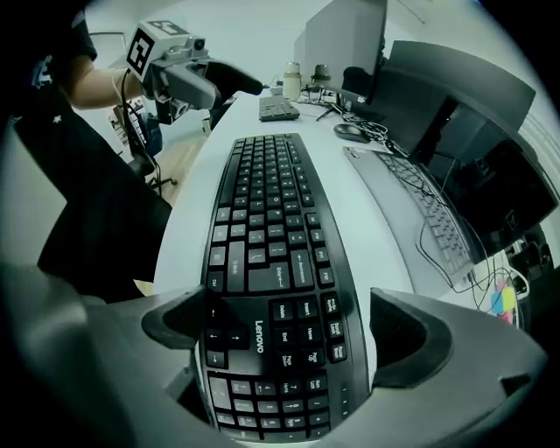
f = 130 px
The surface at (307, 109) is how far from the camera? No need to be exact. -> 45 cm.
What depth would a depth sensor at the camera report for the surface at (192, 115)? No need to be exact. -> 167 cm.
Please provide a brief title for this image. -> Gripper Over a Cluttered Computer Desk
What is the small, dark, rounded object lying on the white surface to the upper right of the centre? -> A computer mouse
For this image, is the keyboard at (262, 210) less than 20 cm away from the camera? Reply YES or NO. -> YES.
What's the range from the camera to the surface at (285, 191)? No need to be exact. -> 16 cm.
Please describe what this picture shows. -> A black Lenovo keyboard lies on a white desk between the jaws of a gripper, with a laptop, monitors and cables to the right and a person in dark clothing by another gripper to the left.
